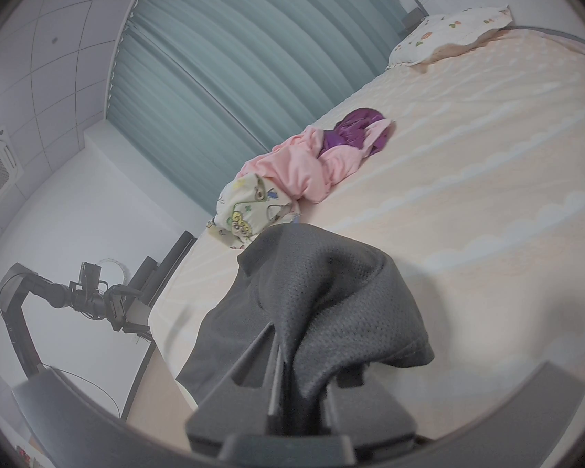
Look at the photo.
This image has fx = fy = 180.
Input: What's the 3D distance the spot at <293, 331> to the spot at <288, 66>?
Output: Looks like 170.1cm.
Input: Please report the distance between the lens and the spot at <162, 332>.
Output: I'd say 46.5cm.
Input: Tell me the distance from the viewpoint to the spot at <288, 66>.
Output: I'd estimate 108.0cm.
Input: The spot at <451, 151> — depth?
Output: Roughly 13.7cm.
